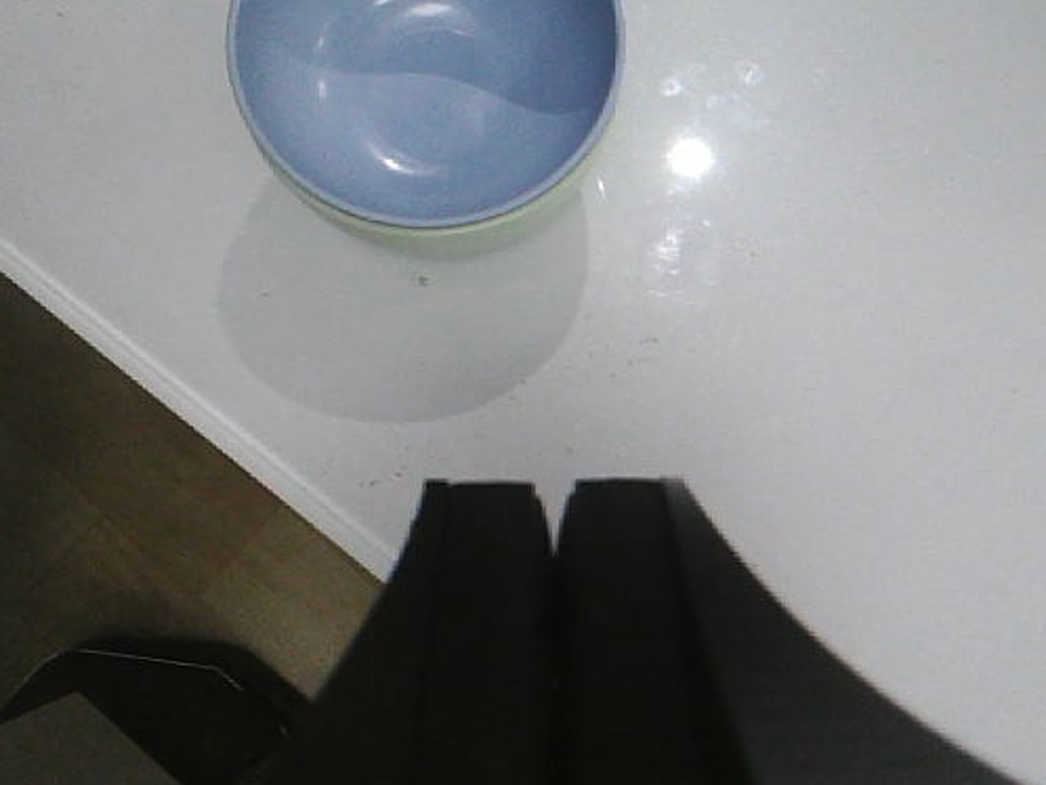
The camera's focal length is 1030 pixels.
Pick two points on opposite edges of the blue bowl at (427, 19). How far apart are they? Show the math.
Physical size ≈ 13.5 cm
Edges: (229, 44), (620, 44)
Apparent size = 620 - 229 = 391 px
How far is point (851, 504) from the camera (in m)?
0.36
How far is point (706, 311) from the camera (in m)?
0.39
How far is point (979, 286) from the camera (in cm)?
39.8
